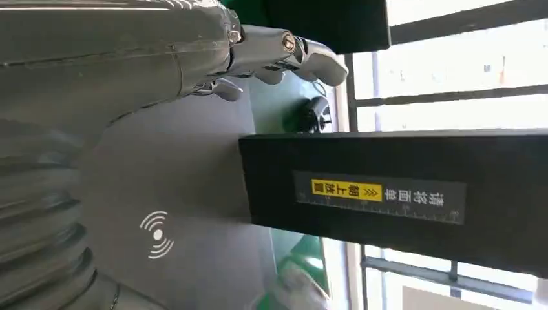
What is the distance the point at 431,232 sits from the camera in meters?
0.296

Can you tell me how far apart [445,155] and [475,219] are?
0.070 metres

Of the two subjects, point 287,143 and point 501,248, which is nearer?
point 501,248

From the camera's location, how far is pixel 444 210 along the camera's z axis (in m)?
0.283

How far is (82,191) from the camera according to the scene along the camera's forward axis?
8.90 inches

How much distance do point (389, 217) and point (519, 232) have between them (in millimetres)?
114

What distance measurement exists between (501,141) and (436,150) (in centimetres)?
5.2

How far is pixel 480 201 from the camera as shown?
264mm

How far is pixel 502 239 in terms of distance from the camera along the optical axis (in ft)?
0.859

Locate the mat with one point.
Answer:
(188, 188)

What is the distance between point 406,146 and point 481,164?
6.7 centimetres

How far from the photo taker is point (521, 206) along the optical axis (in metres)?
0.247

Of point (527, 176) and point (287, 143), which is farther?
point (287, 143)

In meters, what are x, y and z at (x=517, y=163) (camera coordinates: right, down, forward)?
(0.211, 0.006, 0.242)

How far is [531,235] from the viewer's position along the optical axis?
0.249 m

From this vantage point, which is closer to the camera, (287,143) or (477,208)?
(477,208)

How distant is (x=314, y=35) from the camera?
0.457 metres

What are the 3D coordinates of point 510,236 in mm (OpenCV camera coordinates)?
(219, 76, 258)
